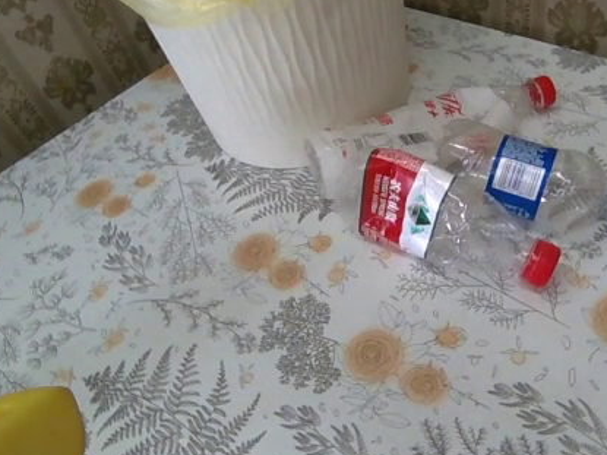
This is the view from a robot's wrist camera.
Q: To reach the blue label at x=521, y=168, which vertical direction in the picture must the red cap at x=540, y=267 travel?
[A] up
[B] down
A: A
Q: Taking the red cap at x=540, y=267 as the starting point, is the bottle at x=556, y=187 up or down in the frame?
[A] down
[B] up
A: B
Q: Given a 20 mm finger opening, is the blue label at x=521, y=168 narrow enough?
[A] No
[B] Yes
A: A
